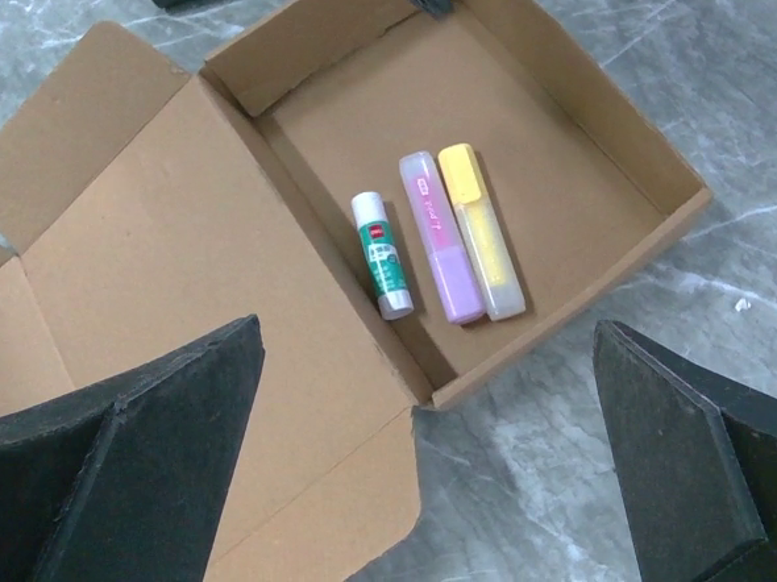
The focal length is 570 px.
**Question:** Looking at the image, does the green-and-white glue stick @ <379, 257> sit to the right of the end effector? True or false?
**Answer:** False.

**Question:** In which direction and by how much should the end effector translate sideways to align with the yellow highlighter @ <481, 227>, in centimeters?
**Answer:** 2.4 cm right.

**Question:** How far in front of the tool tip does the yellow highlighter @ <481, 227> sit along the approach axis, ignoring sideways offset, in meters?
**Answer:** 0.160 m.

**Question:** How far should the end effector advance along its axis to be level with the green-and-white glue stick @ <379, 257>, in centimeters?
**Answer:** 14.4 cm.

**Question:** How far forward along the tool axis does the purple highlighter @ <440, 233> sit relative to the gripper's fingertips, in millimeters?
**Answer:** 157 mm.

